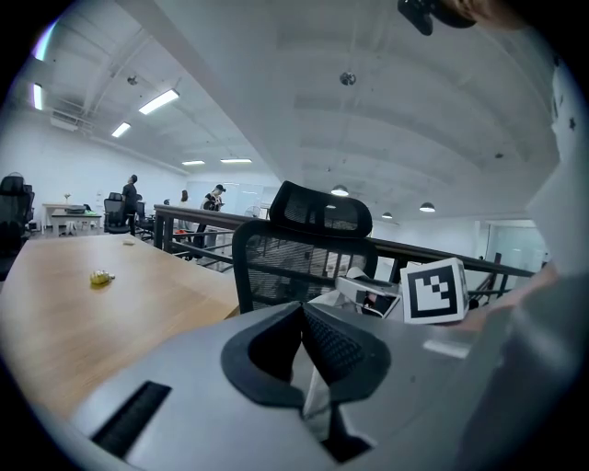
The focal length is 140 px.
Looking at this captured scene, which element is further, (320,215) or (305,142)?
(305,142)

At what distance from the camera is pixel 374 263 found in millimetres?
508

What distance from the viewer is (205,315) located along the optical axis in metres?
0.305

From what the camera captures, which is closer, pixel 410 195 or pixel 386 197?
pixel 410 195

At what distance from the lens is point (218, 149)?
13.828ft

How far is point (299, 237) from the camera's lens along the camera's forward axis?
0.435 metres

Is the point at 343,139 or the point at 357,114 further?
the point at 343,139

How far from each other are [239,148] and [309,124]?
2.562 metres

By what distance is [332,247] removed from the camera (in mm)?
467

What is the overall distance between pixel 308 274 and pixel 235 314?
26.1cm

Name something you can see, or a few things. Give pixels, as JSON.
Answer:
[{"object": "thin white strap", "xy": [313, 395]}]

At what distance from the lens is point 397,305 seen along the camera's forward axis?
0.136 meters

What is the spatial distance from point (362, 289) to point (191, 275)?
0.633 metres

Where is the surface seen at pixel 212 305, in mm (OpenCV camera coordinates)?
(-254, 218, 352)

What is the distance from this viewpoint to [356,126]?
8.908ft

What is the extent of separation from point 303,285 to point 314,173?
538.3cm

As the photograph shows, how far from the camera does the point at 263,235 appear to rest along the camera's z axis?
40.1 cm

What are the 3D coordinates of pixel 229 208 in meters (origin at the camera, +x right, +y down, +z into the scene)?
(-2.514, -0.941, 4.862)
